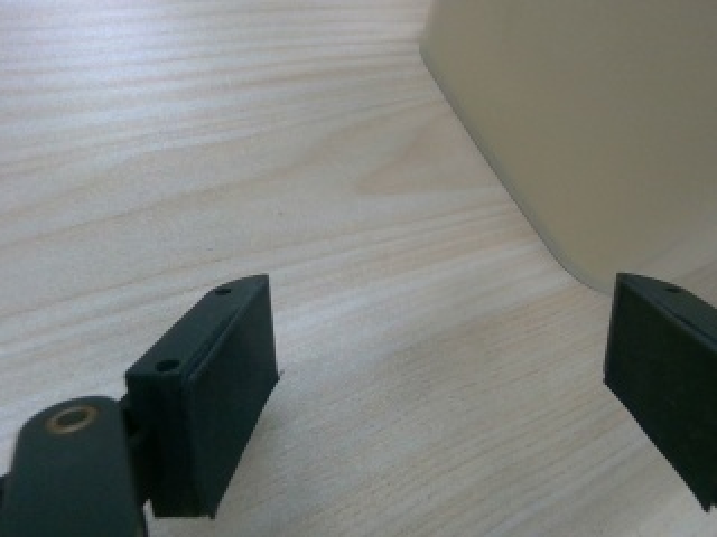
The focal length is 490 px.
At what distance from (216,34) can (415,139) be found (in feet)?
0.261

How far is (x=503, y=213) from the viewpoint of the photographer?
0.544 feet

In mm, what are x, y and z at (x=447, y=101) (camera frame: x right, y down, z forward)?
(35, -65, 187)

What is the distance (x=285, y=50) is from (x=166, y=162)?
66 mm

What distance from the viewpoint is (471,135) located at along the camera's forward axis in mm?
180

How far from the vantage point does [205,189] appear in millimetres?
144

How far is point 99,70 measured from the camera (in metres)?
0.156

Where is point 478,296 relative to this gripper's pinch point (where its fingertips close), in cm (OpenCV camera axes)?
(1.7, 0.2, 3.6)

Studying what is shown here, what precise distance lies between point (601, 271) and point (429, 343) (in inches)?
2.52

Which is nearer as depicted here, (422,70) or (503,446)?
(503,446)

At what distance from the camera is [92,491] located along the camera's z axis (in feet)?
0.175

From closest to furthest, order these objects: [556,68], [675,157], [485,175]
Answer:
[675,157], [556,68], [485,175]

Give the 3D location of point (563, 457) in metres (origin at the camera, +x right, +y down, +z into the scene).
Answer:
(0.056, 0.052, 0.128)

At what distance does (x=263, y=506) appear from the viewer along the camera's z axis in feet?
0.356

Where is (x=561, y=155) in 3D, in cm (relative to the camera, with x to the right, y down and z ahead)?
(6.4, -3.5, 14.6)

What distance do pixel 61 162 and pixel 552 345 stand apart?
14.9 cm

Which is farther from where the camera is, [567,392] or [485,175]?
[485,175]

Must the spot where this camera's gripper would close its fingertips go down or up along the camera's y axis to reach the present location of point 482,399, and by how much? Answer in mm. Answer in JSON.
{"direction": "down", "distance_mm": 30}

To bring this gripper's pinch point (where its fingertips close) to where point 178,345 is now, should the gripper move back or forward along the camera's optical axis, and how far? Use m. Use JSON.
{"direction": "back", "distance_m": 0.039}

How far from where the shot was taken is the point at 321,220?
14.8cm

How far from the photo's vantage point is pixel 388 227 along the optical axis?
0.499 feet

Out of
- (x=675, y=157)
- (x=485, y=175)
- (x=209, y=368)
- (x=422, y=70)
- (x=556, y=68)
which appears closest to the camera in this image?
(x=209, y=368)

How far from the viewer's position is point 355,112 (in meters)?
0.173

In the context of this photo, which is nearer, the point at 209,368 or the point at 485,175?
the point at 209,368

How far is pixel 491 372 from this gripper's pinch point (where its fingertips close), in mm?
38

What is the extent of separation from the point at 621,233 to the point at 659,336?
7.0 cm

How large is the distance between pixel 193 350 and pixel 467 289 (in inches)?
3.76
